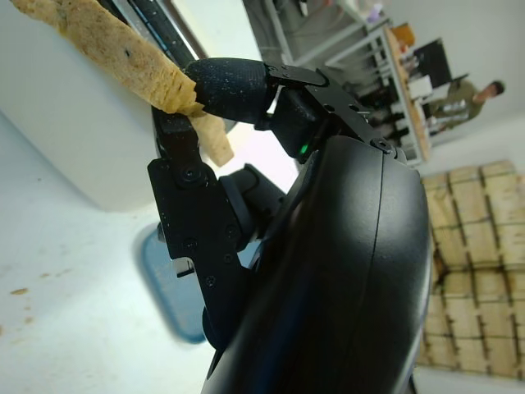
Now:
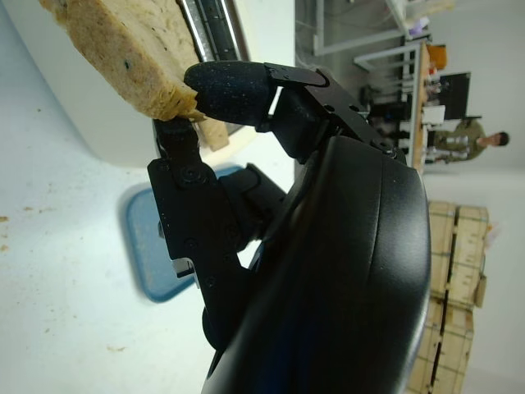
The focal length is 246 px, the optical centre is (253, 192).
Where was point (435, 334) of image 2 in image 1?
[503, 306]
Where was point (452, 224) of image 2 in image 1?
[480, 186]
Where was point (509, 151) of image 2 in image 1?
[508, 97]
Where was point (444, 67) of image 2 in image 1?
[414, 42]
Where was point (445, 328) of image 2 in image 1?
[512, 297]
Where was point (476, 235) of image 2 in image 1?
[509, 190]
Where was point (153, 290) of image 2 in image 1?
[190, 331]
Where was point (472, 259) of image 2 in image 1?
[515, 215]
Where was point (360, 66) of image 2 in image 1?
[333, 68]
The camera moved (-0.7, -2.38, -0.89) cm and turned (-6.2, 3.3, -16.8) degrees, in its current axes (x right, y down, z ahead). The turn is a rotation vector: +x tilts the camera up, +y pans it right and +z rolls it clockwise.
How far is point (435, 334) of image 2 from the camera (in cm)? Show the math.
Same point in image 1: (503, 306)
Lens distortion: too large to triangulate
Depth ≈ 261.0 cm
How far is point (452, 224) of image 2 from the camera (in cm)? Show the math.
Same point in image 1: (480, 186)
Lens distortion: small
Without the rotation = (480, 186) rotated by (6.2, -3.3, 16.8) degrees = (450, 221)
Disparity in y = 221 - 224 = -3 px, too small to triangulate
Depth ≈ 277.6 cm
